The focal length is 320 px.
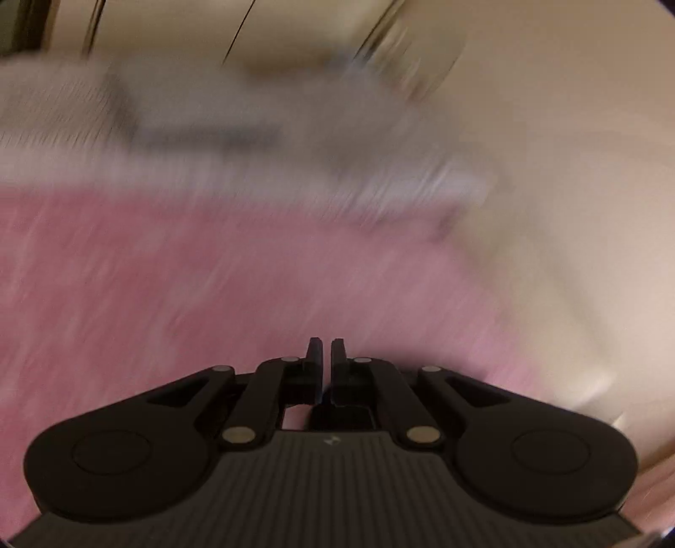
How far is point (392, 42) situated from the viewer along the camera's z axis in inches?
54.90

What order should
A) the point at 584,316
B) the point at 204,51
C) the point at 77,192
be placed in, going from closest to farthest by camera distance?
the point at 77,192 < the point at 584,316 < the point at 204,51

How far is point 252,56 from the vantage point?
1.34 meters

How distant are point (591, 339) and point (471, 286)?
0.50 meters

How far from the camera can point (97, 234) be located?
44.6cm

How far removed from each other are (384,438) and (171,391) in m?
0.06

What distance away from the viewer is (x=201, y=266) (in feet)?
1.78

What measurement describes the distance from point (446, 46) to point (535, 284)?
1180mm

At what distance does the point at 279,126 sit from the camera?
772mm

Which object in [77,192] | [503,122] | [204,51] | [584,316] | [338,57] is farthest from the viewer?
[338,57]

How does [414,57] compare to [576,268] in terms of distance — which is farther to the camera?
[414,57]

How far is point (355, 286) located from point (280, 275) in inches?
7.20

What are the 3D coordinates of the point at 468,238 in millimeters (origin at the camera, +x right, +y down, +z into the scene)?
(488, -112, 1053)

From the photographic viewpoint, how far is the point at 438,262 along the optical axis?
3.290ft

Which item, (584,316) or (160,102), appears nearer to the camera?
(160,102)

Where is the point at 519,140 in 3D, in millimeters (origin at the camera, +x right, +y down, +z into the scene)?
(746, -517, 1021)

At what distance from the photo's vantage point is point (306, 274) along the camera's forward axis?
66.8 cm

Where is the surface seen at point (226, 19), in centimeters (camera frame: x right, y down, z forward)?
(-51.1, -121.5, 110.9)

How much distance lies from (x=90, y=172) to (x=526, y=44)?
1588 millimetres

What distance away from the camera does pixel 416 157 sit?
32.93 inches

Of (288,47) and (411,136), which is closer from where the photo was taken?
(411,136)

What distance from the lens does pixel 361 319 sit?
2.189 feet

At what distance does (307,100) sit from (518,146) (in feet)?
2.72
